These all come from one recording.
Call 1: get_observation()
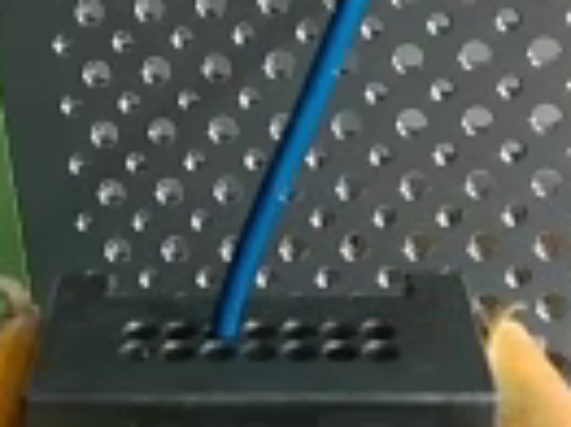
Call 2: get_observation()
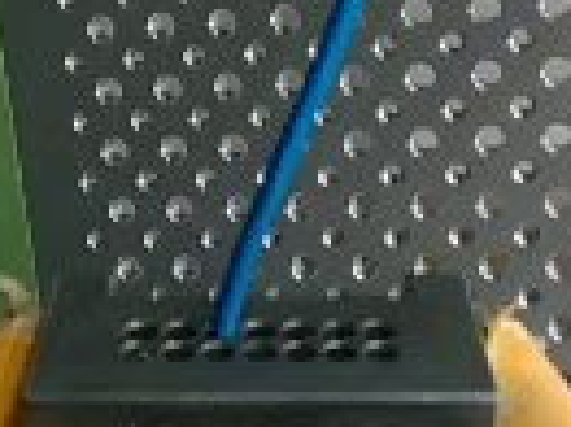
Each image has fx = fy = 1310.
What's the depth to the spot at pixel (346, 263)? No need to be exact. 419 millimetres
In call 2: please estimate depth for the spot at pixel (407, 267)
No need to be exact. 417 millimetres
